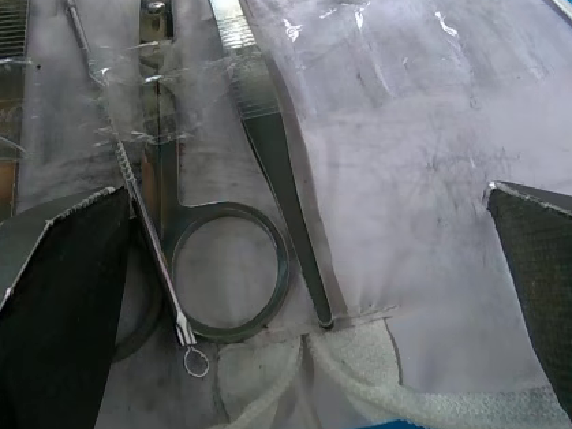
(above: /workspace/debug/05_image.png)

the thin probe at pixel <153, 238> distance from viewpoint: 10.3 cm
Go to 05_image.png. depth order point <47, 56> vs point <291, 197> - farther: Point <47, 56>
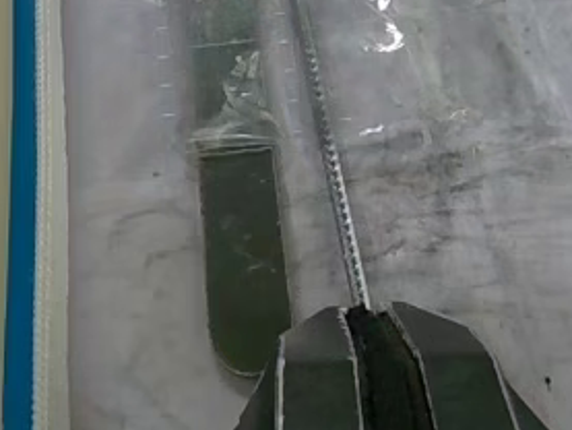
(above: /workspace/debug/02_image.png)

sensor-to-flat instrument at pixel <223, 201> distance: 11.5 cm
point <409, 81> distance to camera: 12.4 cm
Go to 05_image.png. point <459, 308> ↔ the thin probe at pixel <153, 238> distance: 5.7 cm
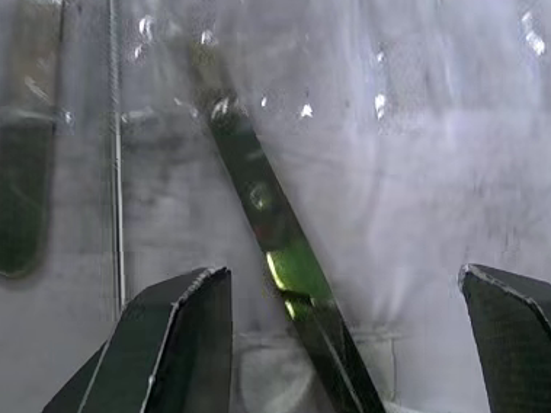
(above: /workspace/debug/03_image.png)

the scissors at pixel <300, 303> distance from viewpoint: 10.9 cm
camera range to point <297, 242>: 11.3 cm
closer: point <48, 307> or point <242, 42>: Point <48, 307>
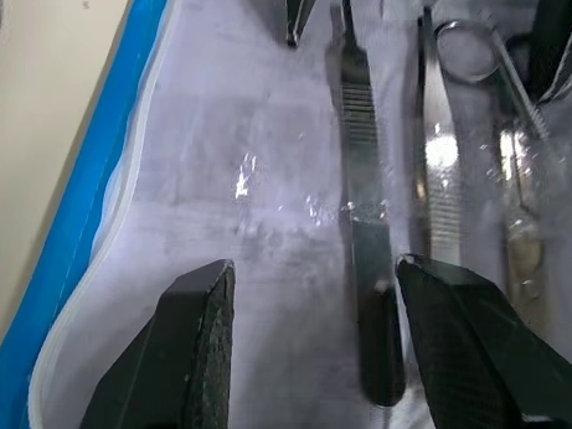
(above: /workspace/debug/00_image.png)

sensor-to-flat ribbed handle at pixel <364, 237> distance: 12.3 cm
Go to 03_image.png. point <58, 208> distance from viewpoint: 11.6 cm
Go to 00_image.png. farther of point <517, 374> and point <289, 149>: Point <289, 149>
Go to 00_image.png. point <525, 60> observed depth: 15.2 cm
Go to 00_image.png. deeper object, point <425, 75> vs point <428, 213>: Point <425, 75>
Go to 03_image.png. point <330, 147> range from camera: 12.2 cm
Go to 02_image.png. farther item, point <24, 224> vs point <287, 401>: Point <24, 224>
